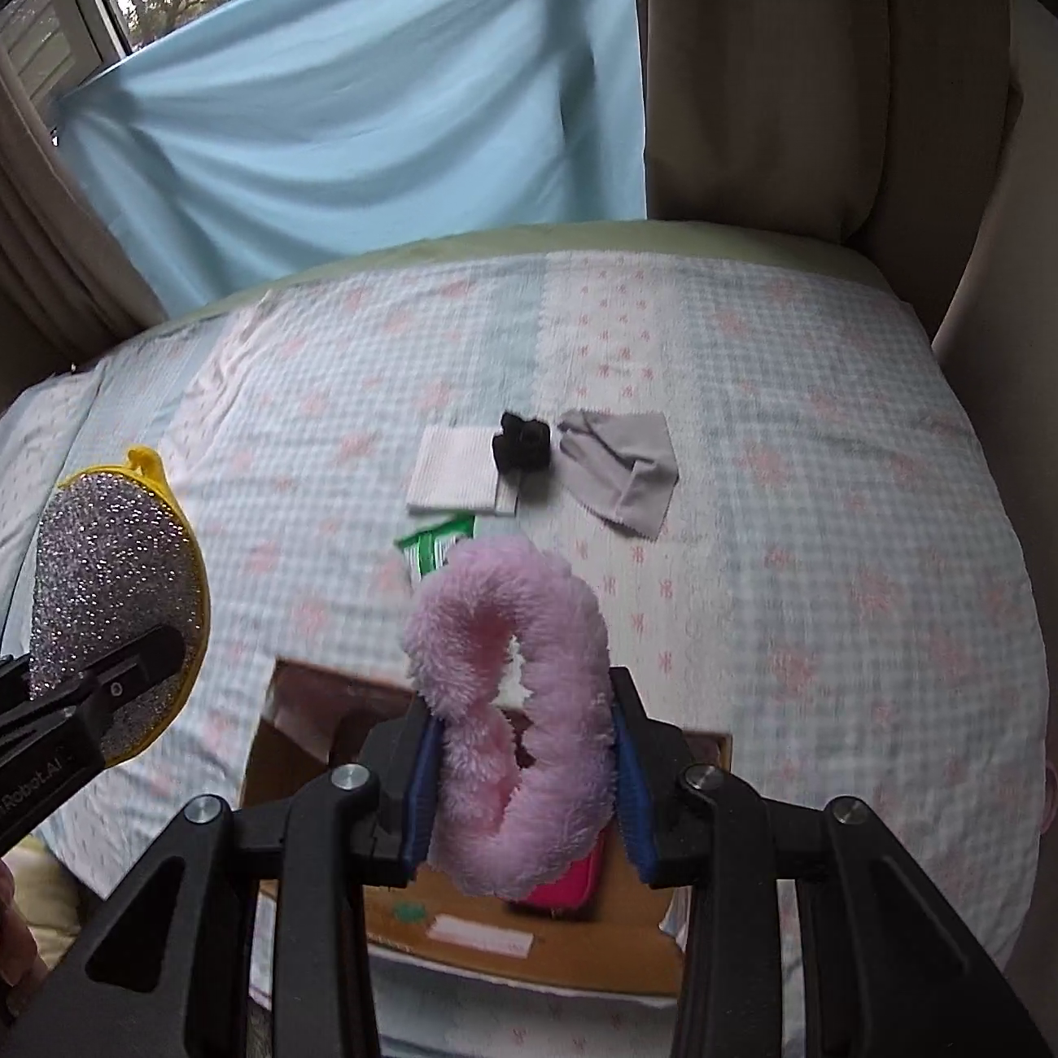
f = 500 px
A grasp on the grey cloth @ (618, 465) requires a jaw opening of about 11.2 cm.
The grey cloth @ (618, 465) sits 44.7 cm from the camera.
